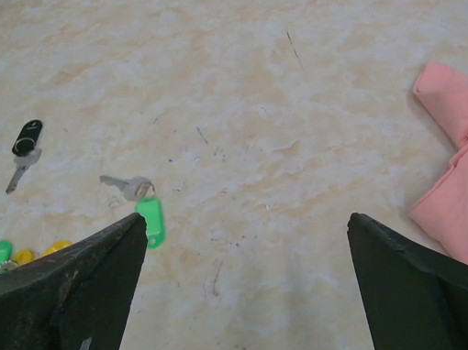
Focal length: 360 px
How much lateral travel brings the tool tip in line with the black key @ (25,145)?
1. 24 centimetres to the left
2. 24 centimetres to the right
1.
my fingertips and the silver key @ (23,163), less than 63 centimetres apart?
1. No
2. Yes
2.
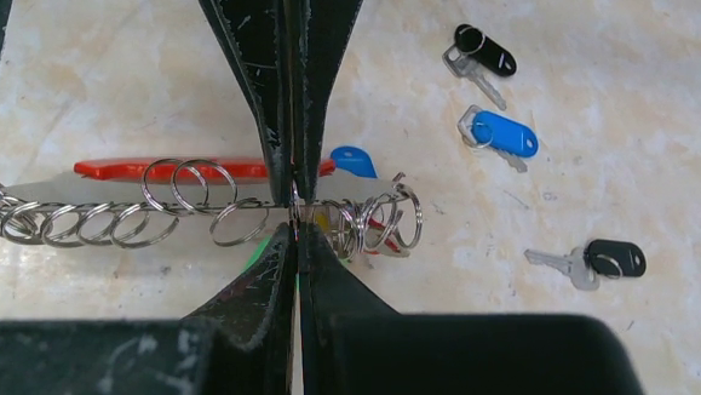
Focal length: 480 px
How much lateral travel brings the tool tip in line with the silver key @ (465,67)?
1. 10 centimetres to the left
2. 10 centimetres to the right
2.
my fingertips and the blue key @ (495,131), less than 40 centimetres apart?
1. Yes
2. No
1.
